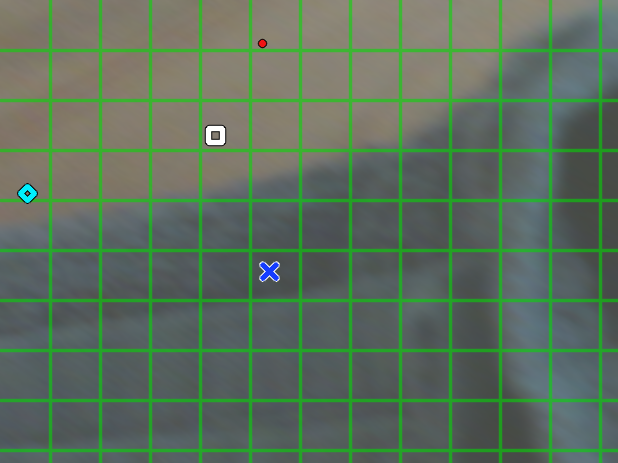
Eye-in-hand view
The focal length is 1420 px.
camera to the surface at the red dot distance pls Its depth is about 24.4 cm.
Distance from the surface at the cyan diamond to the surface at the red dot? Just about 4.7 cm.
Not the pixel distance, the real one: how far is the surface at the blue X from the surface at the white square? roughly 3.1 cm
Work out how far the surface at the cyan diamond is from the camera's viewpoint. About 23.5 cm.
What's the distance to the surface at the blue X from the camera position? 22.1 cm, roughly.
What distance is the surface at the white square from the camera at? Maybe 24.0 cm.
